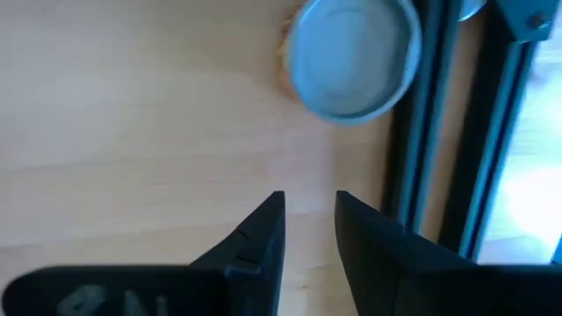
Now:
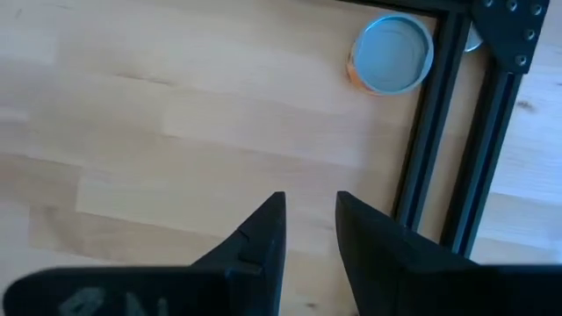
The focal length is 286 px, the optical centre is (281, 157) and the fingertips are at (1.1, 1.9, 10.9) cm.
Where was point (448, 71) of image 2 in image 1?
[438, 59]
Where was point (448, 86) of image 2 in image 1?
[439, 80]
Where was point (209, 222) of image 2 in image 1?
out of view
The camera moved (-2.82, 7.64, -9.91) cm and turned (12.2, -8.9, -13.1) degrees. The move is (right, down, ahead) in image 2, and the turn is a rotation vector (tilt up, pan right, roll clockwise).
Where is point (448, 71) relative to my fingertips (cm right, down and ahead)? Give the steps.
Same point in image 1: (438, 59)
Lens distortion: small
With the camera's turn undone = (438, 59) rotated by (-12.2, 8.9, 13.1) degrees = (507, 161)
Disparity in y = 161 - 71 = 90 px
Pixels from centre = 161 - 157 = 4 px
Depth = (focal length * move down - pixels from centre * move ahead) / disparity = (286 * 7.64 - 4 * (-9.91)) / 90 = (2185.04 - (-39.64)) / 90 = 2224.68 / 90 = 24.7 cm
Right of the camera ~ 14.5 cm
Down from the camera ~ -7.6 cm
Offset = (right, down, depth) - fingertips = (14.5, -7.6, 24.7) - (1.1, 1.9, 10.9) = (13.4, -9.5, 13.8) cm
Would closing now pinch that exact spot? no
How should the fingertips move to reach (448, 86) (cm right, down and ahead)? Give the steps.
Same point in image 1: (439, 80)
Lens distortion: small
With the camera's turn undone = (439, 80) rotated by (-12.2, 8.9, 13.1) degrees = (506, 183)
Disparity in y = 183 - 86 = 97 px
Pixels from centre = 183 - 157 = 26 px
Depth = (focal length * move down - pixels from centre * move ahead) / disparity = (286 * 7.64 - 26 * (-9.91)) / 97 = (2185.04 - (-257.66)) / 97 = 2442.7 / 97 = 25.2 cm
Right of the camera ~ 14.8 cm
Down from the camera ~ -6.4 cm
Offset = (right, down, depth) - fingertips = (14.8, -6.4, 25.2) - (1.1, 1.9, 10.9) = (13.7, -8.3, 14.3) cm
Would closing now pinch that exact spot? no
